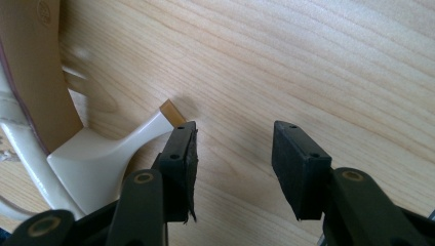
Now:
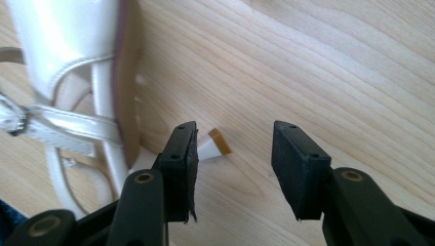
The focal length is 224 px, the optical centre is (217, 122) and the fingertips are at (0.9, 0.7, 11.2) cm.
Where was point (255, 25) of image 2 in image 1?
out of view
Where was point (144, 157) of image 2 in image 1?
[80, 140]
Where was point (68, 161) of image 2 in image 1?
[2, 154]
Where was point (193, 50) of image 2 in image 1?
[133, 7]
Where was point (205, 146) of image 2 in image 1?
[154, 120]
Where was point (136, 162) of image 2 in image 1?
[62, 146]
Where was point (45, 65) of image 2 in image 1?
out of view
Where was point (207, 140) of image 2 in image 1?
[156, 114]
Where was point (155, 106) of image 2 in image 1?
[101, 81]
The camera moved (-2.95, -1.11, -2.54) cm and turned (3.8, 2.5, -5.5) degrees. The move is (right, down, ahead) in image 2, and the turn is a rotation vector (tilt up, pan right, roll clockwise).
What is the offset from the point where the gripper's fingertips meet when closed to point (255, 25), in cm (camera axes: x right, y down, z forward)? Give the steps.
Match in image 1: out of view, so can't triangulate
Depth ≈ 14.5 cm
Right of the camera = (x - centre x) * depth / focal length = (255 - 217) * 14.5 / 224 = 2.5 cm
Down from the camera = (y - centre y) * depth / focal length = (25 - 122) * 14.5 / 224 = -6.3 cm
Offset = (right, down, depth) - fingertips = (2.5, -6.3, 14.5) - (0.9, 0.7, 11.2) = (1.6, -7.0, 3.3) cm
Would closing now pinch that exact spot? no
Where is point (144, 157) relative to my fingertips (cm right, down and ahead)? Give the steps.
Match in image 1: (80, 140)
Lens distortion: small
With the camera's turn undone = (80, 140) rotated by (-3.8, -2.5, 5.5) degrees = (63, 142)
Parallax in x = 63 - 144 = -81 px
Pixels from centre = 63 - 217 = -154 px
Depth = (focal length * move right - pixels from centre * move ahead) / parallax = (224 * (-2.95) - (-154) * (-2.54)) / (-81) = (-660.8 - 391.16) / (-81) = -1051.96 / (-81) = 13.0 cm
Right of the camera = (x - centre x) * depth / focal length = (144 - 217) * 13.0 / 224 = -4.2 cm
Down from the camera = (y - centre y) * depth / focal length = (157 - 122) * 13.0 / 224 = 2.0 cm
Offset = (right, down, depth) - fingertips = (-4.2, 2.0, 13.0) - (0.9, 0.7, 11.2) = (-5.1, 1.3, 1.8) cm
Would closing now pinch that exact spot? no
